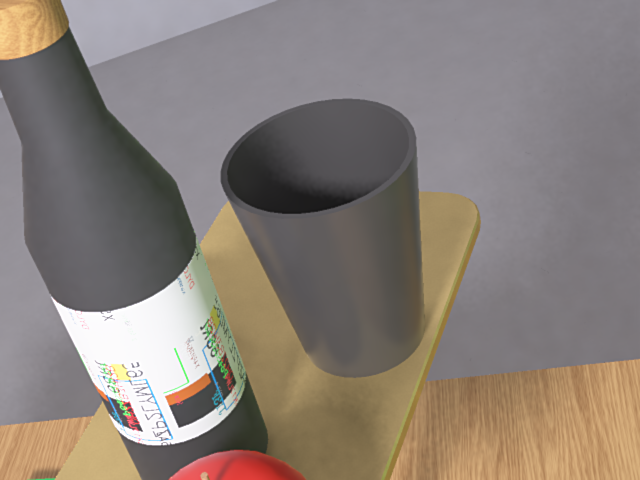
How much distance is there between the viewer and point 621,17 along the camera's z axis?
8.530ft

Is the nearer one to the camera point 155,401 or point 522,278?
point 155,401

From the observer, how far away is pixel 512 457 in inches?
32.80

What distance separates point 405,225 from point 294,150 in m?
0.07

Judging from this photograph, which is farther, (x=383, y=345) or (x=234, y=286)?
(x=234, y=286)

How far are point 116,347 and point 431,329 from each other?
0.17 meters

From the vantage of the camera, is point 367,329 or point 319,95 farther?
point 319,95

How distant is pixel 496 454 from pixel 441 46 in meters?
1.94

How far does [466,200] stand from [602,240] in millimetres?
1492

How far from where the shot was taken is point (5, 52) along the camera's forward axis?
0.36 meters

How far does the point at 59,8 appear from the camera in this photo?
0.36 m

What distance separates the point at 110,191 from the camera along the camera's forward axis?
391 millimetres

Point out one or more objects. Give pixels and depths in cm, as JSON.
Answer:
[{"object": "cup", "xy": [344, 250], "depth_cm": 45.8}]

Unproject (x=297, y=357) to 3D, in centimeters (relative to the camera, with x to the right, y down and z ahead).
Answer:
(-1.1, 5.6, 53.8)

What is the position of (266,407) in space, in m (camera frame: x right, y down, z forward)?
(-0.025, 0.077, 0.517)

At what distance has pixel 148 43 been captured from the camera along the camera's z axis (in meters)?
3.00

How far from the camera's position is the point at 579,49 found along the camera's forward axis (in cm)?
253.4

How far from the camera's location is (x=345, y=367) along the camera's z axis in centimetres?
51.5
